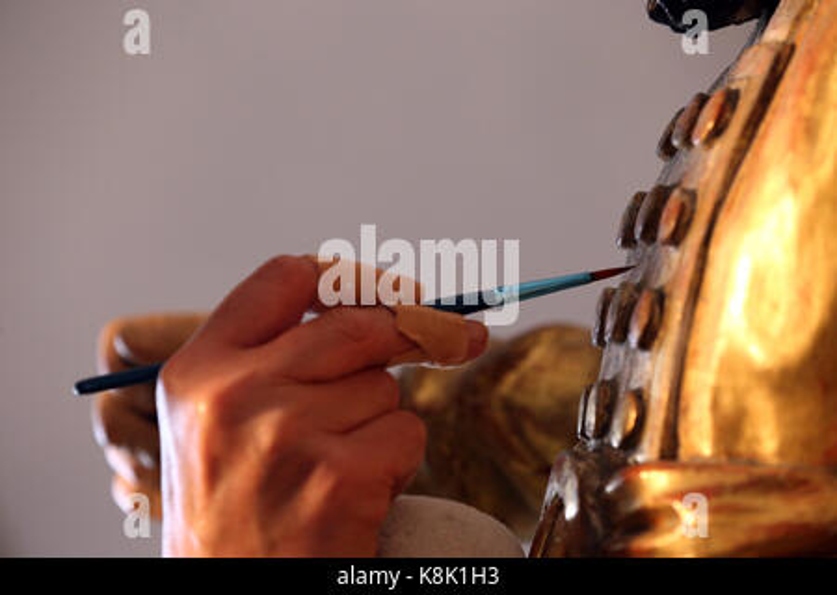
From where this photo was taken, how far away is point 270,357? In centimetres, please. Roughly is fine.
That's 41 centimetres.
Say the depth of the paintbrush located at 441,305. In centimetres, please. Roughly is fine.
It's roughly 47 centimetres from the lens.
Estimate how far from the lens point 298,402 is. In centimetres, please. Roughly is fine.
It's roughly 41 centimetres from the lens.
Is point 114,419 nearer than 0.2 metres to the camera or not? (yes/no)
no
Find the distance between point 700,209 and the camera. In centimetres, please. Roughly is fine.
It's about 43 centimetres away.
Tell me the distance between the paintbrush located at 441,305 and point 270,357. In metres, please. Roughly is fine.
My estimate is 0.07 metres.
